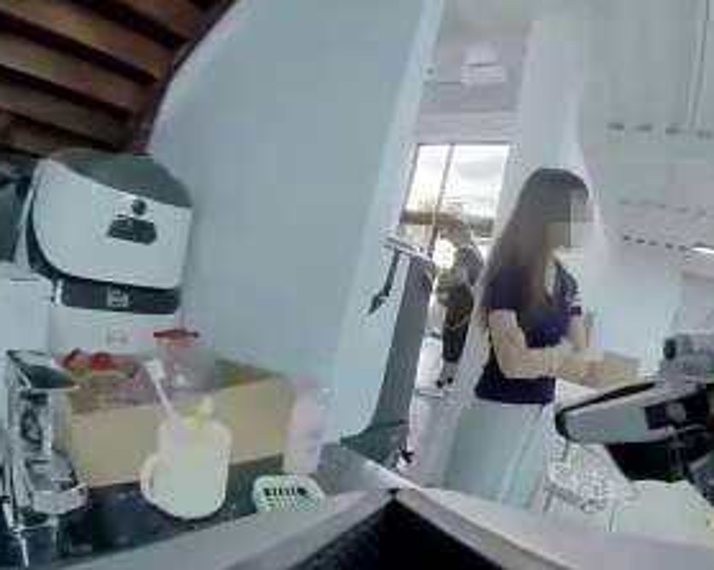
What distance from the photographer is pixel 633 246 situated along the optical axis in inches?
211.10

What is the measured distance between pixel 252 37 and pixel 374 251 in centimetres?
127.5

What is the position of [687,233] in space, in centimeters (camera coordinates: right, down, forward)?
(433.9, -72.6, 409.1)

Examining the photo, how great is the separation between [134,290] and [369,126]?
92.3cm

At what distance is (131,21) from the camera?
1.48 metres

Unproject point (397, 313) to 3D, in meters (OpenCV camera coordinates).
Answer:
(0.170, 0.117, 1.593)

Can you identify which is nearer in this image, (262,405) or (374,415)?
(262,405)

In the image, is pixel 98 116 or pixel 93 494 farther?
pixel 98 116

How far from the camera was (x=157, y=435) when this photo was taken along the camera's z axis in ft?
2.26

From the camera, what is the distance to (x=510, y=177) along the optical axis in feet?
5.34

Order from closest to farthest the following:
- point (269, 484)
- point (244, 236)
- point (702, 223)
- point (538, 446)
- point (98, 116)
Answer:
point (269, 484), point (538, 446), point (244, 236), point (98, 116), point (702, 223)

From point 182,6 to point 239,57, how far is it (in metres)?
0.37

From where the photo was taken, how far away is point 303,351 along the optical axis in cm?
107.6

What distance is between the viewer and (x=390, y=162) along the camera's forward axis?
101.9 cm

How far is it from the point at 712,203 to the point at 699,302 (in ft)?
7.04

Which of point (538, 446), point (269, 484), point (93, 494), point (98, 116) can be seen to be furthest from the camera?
point (98, 116)

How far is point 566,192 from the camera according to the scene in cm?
107.2

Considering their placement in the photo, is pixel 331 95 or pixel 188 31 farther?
pixel 188 31

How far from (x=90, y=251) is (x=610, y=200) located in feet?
16.24

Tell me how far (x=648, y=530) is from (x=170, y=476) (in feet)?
10.00

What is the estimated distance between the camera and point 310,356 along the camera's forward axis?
105.4 centimetres

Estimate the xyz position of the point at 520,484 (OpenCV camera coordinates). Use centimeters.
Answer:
(51.8, 63.9, 107.9)

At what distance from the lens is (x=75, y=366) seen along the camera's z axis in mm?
971
